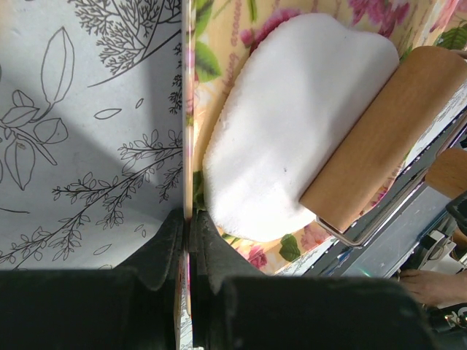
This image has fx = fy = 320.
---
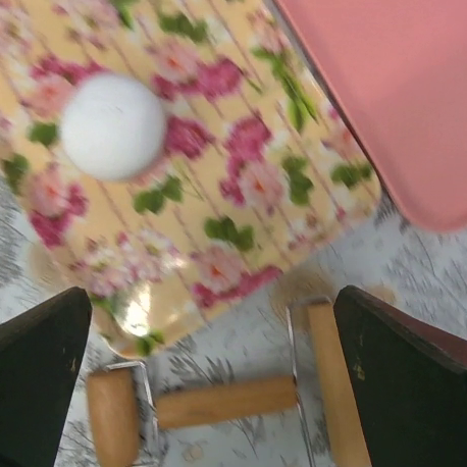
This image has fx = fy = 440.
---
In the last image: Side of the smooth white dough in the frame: left.
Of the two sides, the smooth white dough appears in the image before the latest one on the right.
